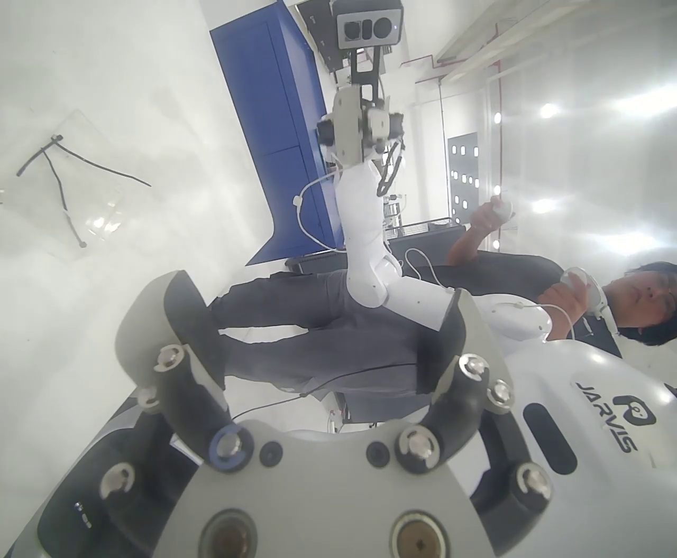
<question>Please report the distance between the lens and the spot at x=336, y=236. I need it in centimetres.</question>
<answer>Depth: 84.0 cm.</answer>
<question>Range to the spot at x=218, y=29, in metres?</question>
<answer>It's roughly 0.559 m from the lens.</answer>
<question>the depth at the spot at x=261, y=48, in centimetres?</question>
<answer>Close to 58.2 cm.</answer>
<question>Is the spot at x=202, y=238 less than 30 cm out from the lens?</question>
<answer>No.</answer>
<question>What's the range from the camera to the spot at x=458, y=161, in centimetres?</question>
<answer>It's roughly 542.4 cm from the lens.</answer>
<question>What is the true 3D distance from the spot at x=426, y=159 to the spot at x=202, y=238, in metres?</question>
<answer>Roughly 6.234 m.</answer>
